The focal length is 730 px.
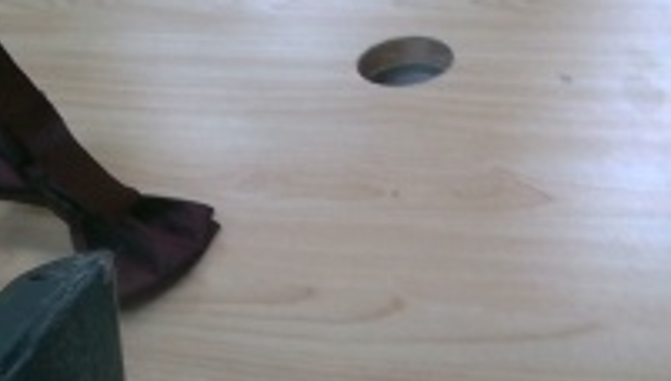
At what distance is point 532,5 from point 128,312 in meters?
0.267

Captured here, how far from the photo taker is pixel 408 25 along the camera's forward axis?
403 millimetres

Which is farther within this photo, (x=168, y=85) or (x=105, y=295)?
(x=168, y=85)

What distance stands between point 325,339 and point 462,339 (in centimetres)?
4.6

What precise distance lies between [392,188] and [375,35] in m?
0.130

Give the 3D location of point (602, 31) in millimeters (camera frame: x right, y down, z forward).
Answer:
(134, -79, 368)

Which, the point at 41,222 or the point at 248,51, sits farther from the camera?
the point at 248,51

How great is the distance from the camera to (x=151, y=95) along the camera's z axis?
38.8 cm

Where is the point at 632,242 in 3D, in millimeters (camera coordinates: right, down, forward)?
(107, 19, 258)

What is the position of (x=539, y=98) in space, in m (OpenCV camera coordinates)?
(0.093, -0.041, 0.332)

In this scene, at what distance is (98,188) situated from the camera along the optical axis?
0.249 meters

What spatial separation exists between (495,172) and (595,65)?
9.2 cm

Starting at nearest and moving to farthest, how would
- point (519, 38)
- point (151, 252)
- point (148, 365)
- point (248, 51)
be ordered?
point (148, 365), point (151, 252), point (519, 38), point (248, 51)

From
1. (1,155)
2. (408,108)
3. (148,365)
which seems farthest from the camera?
(408,108)

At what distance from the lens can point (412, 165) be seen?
310mm

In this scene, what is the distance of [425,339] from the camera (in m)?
0.238

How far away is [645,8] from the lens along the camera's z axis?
0.378 meters

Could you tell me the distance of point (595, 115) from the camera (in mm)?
318

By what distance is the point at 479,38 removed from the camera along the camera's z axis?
1.249 ft

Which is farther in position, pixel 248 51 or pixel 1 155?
pixel 248 51

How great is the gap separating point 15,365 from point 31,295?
1.6cm

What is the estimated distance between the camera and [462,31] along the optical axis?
39.0 cm

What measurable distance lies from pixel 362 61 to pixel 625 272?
190 millimetres
